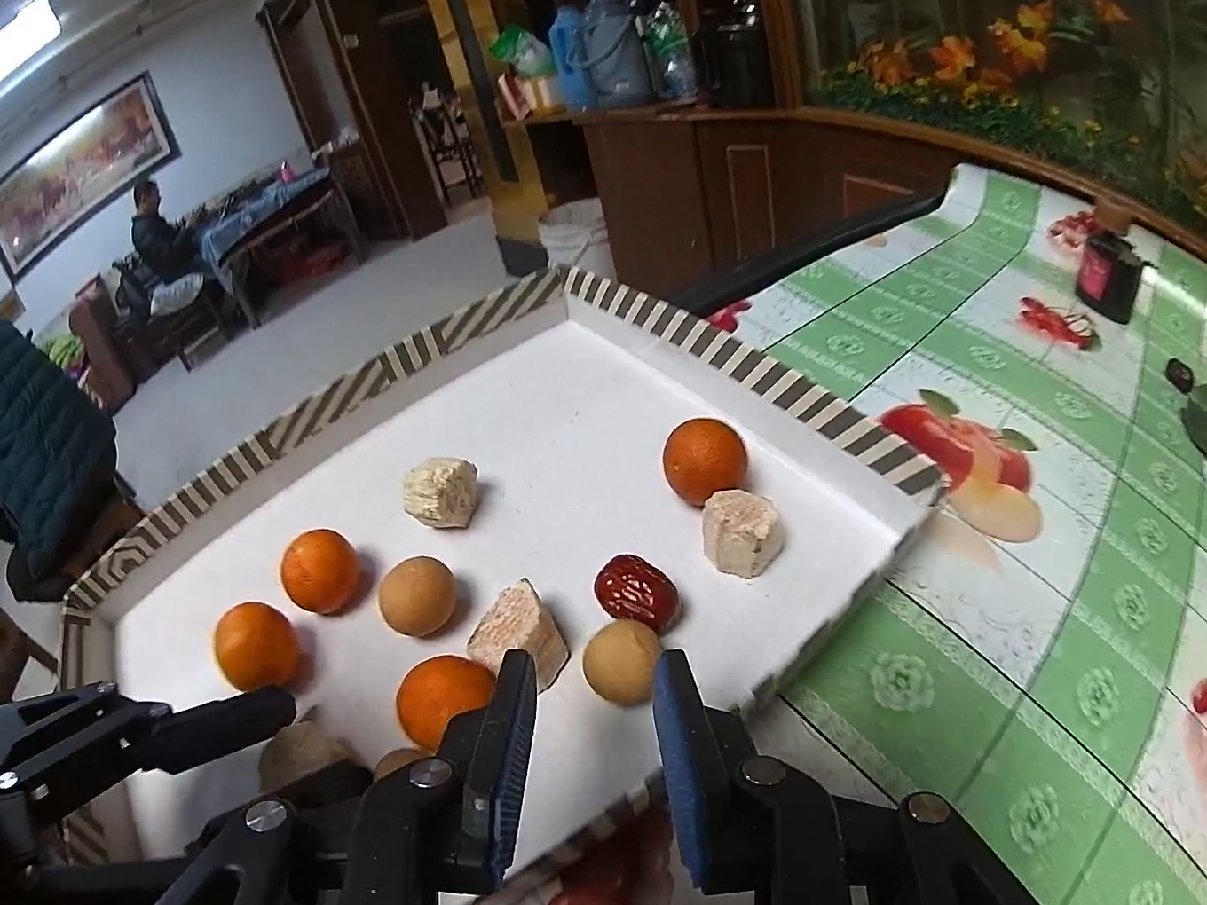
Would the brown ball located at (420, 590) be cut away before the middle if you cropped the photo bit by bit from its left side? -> yes
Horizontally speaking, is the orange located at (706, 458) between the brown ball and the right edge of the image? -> yes
